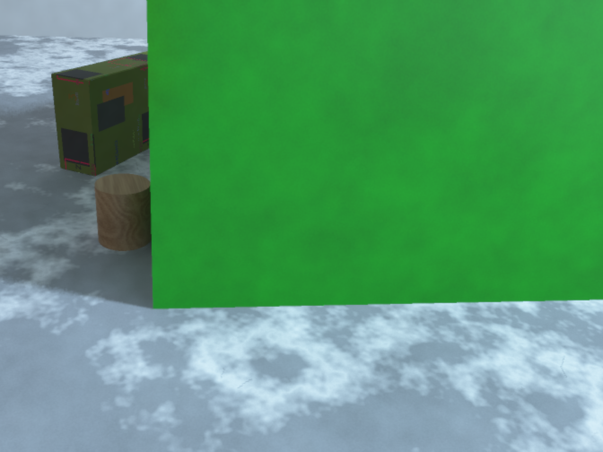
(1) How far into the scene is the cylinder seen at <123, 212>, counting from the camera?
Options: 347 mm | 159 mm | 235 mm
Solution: 347 mm
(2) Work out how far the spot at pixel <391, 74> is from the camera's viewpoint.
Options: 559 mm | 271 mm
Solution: 271 mm
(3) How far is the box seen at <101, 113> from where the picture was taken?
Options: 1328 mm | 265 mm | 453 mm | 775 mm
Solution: 453 mm
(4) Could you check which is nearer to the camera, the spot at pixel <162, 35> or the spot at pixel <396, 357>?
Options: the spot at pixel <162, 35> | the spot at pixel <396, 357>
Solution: the spot at pixel <162, 35>
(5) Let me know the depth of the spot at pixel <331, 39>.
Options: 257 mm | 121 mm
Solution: 257 mm
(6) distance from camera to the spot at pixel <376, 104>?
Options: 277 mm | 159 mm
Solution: 277 mm
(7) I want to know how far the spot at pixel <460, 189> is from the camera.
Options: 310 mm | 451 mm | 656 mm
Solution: 310 mm
